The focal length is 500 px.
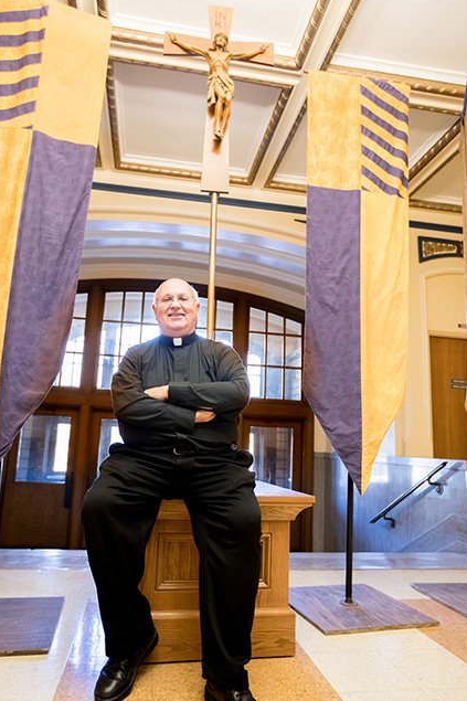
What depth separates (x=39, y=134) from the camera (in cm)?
208

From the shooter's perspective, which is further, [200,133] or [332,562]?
[200,133]

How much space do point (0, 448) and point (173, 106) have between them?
10.5 ft

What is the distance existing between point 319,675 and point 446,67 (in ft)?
12.9

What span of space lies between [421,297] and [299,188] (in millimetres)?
1683

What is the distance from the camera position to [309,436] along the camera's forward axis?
21.3 feet

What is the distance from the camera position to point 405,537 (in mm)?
4945

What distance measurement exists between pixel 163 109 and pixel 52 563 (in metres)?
3.42

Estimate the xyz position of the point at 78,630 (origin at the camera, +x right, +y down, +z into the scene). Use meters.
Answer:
(-0.58, 1.06, 1.84)

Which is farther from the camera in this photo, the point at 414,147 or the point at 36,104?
the point at 414,147

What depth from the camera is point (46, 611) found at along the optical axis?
6.55ft

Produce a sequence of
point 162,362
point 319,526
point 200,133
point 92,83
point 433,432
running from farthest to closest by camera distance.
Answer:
point 319,526
point 433,432
point 200,133
point 92,83
point 162,362

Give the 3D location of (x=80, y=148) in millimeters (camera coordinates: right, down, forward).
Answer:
(-658, -865, 2141)

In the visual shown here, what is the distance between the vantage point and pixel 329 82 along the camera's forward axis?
8.29 feet

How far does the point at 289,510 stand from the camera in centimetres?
181

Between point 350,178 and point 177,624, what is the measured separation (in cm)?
209

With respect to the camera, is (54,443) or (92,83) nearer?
(92,83)

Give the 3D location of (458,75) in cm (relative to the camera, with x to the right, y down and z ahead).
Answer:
(164, -201, 375)

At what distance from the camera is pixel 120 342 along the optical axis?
6.22 meters

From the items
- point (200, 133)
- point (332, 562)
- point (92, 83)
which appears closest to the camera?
point (92, 83)

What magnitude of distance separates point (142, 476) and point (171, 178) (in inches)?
153

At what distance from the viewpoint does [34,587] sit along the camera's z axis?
2.34 metres

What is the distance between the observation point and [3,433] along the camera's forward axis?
1851 mm
